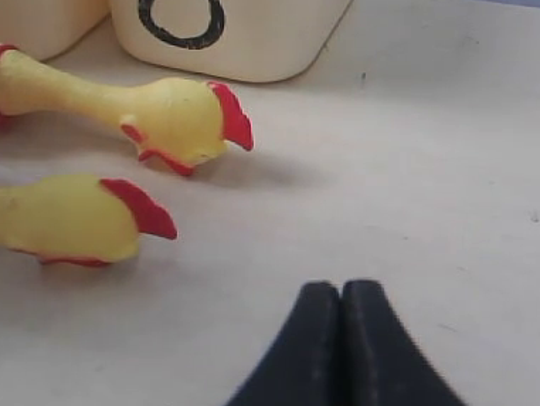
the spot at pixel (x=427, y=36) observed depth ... 58.0 centimetres
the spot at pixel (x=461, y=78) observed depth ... 52.6 centimetres
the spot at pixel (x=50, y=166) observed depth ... 43.9 centimetres
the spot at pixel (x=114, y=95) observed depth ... 42.6 centimetres
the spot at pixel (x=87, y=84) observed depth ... 43.5 centimetres
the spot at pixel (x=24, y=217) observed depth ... 32.5 centimetres
